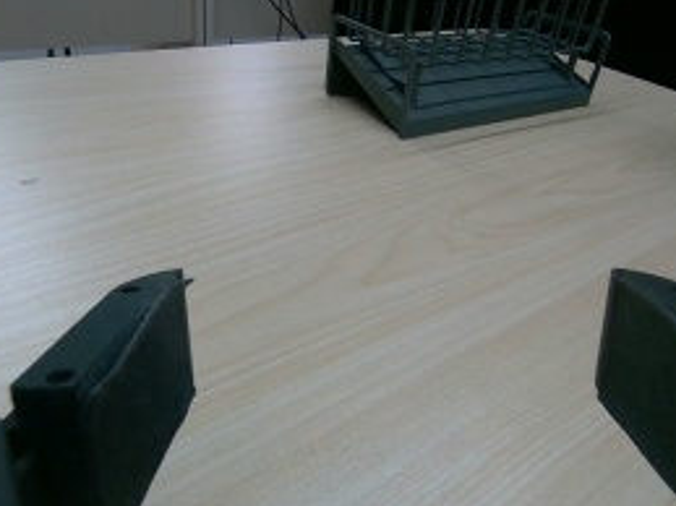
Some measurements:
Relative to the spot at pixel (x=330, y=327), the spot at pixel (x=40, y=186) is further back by 63 mm.
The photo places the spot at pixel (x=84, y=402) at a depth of 64 mm.
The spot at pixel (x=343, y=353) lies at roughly 214 mm from the camera.
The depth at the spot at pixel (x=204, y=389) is 192 mm.
